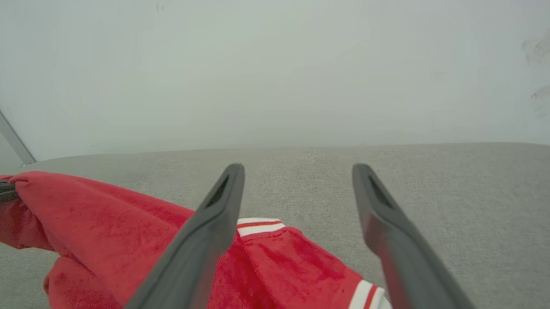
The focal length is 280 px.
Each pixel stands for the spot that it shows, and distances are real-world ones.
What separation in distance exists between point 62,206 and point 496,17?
650 mm

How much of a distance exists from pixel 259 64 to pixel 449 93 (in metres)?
0.392

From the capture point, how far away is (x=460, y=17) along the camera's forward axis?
0.450 metres

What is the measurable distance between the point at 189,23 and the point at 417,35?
0.450 meters

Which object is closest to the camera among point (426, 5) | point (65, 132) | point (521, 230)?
point (521, 230)

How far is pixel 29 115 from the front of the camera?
0.819m

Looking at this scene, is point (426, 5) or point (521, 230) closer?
point (521, 230)

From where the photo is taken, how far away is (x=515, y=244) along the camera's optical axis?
23.1 centimetres

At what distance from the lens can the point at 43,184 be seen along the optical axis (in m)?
0.212

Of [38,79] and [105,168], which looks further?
[38,79]

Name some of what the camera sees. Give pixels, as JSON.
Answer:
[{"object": "garment", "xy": [274, 282]}]

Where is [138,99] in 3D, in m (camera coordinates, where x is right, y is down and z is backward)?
(-0.337, -0.137, -0.693)

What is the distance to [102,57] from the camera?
0.656 m

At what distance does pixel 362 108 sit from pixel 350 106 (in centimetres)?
2.7

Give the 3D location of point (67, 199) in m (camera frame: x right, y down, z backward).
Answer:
(-0.154, 0.033, -0.208)

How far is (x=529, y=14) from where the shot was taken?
0.419 meters

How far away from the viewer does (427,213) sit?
281mm

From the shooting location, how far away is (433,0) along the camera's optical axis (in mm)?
448
